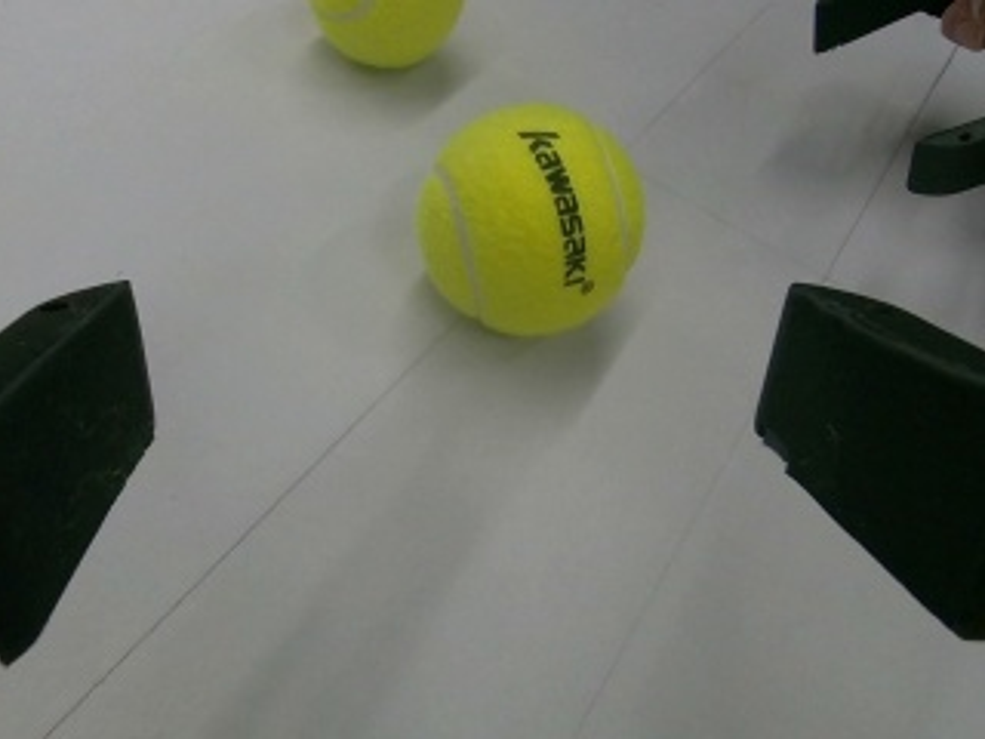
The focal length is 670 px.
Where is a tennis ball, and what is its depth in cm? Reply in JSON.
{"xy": [534, 192], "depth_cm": 16.9}
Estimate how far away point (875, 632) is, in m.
0.177
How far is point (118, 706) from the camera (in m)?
0.148
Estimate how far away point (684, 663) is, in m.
0.166
